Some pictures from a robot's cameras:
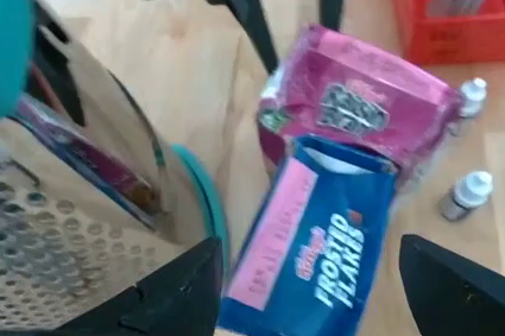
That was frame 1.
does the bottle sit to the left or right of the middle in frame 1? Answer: Right.
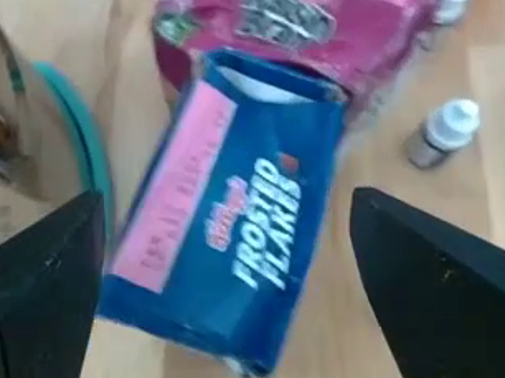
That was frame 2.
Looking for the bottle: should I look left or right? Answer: Right.
